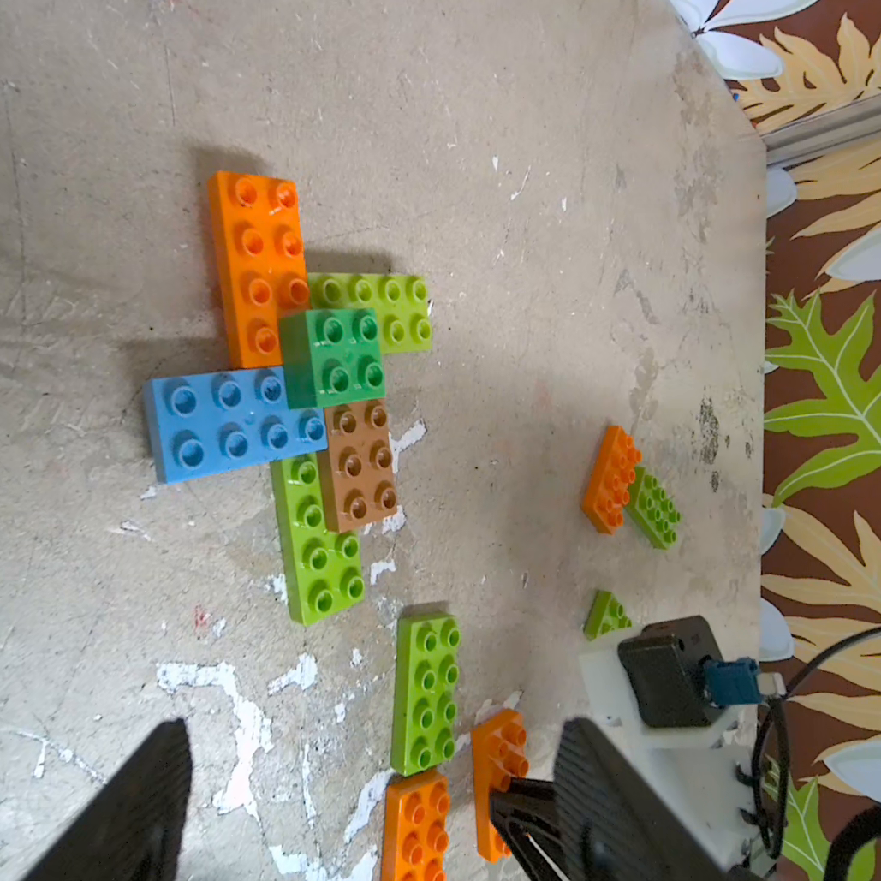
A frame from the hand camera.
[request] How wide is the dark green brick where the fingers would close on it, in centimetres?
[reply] 3.6 cm
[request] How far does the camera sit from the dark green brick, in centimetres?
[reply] 20.4 cm
